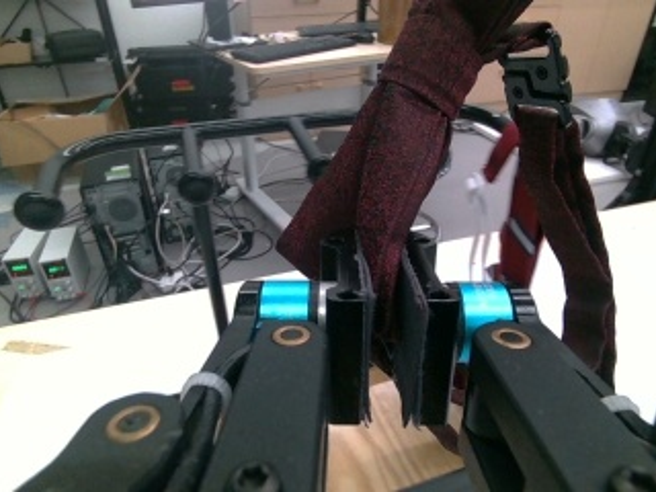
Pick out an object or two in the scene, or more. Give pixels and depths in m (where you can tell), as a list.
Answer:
- black plastic buckle (536, 70)
- dark red strap (380, 175): 0.093 m

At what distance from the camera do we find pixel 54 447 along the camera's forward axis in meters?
0.276

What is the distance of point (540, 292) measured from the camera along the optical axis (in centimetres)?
39.1

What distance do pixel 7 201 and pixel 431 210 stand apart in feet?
6.235

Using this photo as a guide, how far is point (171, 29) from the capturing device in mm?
2565

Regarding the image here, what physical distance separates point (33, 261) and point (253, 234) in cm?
71.1

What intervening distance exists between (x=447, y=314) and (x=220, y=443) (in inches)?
1.84

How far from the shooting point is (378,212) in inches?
3.72

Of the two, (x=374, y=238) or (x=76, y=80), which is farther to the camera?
(x=76, y=80)

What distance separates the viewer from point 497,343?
71 millimetres

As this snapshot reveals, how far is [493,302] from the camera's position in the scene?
0.271 ft

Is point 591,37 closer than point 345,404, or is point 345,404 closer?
point 345,404

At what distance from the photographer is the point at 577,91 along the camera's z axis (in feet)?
9.374

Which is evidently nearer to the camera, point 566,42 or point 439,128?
point 439,128

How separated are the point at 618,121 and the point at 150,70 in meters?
2.366

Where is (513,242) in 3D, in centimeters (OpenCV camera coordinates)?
(9.3, -0.2, 22.2)

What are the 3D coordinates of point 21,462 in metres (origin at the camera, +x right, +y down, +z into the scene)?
(-0.186, 0.131, 0.269)

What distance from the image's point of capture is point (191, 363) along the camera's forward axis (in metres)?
0.332
